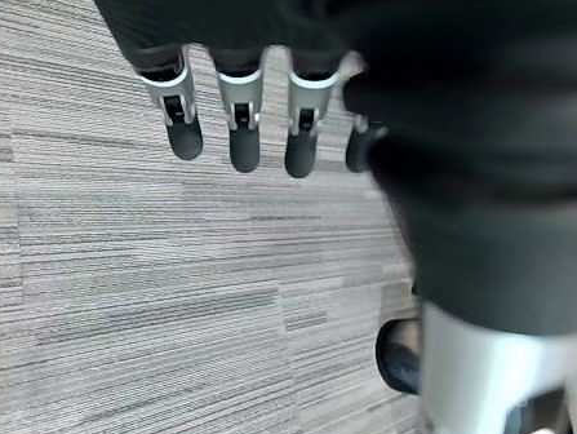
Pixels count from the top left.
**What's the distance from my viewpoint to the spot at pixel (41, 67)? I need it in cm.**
About 57.3 cm.

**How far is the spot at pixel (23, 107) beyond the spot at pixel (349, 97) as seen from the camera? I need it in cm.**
About 48.2 cm.

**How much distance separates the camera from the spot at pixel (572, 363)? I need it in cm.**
About 6.8 cm.

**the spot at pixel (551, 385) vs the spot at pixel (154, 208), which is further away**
The spot at pixel (154, 208).

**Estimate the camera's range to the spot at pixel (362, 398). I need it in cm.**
About 78.0 cm.

